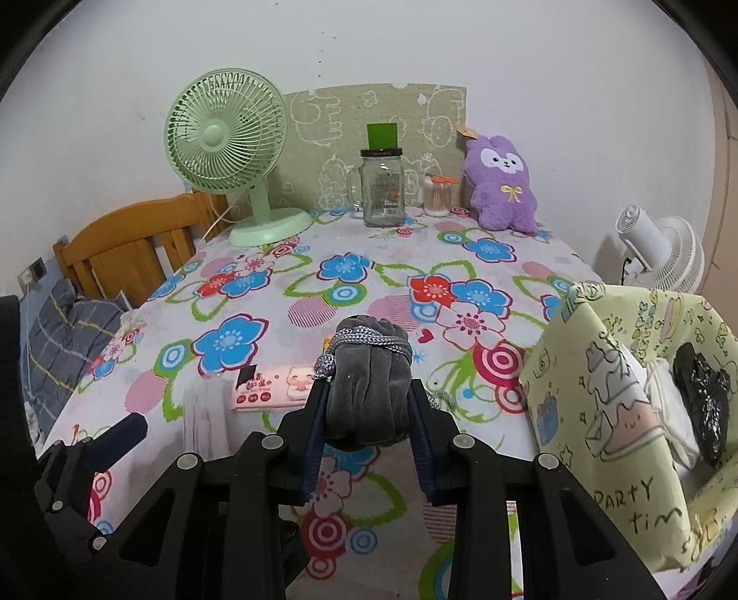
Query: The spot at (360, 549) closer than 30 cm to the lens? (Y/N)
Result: Y
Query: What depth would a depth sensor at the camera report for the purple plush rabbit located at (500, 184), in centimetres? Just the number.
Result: 43.3
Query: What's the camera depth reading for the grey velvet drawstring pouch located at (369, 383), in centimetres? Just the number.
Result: 10.6
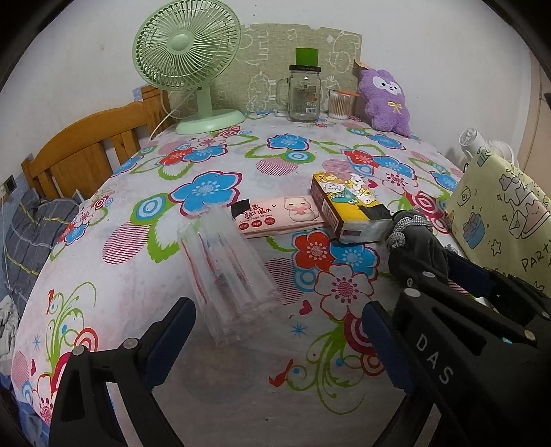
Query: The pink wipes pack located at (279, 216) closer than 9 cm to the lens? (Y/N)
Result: N
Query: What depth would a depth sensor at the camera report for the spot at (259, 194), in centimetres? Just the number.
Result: 21.2
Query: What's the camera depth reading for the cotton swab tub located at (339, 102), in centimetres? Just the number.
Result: 44.9
